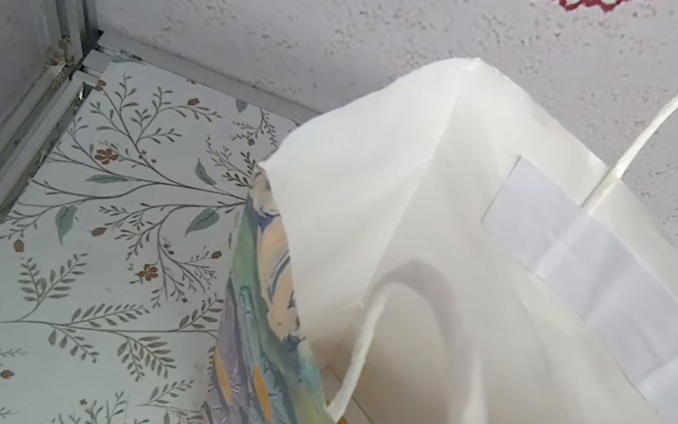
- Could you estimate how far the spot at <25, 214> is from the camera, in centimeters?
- Roughly 44.5 centimeters.
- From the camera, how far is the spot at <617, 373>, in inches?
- That's 8.1 inches.
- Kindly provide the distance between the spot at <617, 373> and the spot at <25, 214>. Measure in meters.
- Somewhere around 0.410 meters.
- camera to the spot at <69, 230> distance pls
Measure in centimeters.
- Roughly 44.6 centimeters from the viewpoint.
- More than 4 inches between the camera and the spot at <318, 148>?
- yes
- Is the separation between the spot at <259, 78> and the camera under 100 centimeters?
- yes
